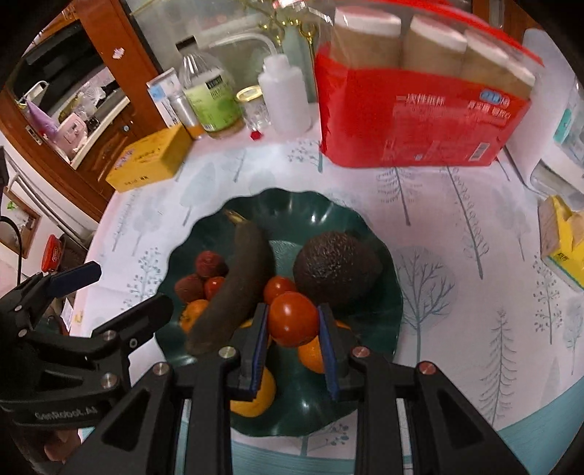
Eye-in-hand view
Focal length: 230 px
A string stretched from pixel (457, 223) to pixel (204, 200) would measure 33 centimetres.
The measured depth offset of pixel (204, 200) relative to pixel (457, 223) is 8 centimetres.
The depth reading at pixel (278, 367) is 18 centimetres.
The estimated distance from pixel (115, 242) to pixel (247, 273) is 30 centimetres.
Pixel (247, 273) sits 19 centimetres from the camera.
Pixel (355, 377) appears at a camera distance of 7 centimetres.
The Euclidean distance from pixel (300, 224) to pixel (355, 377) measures 18 centimetres.
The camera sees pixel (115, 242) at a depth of 30 centimetres.
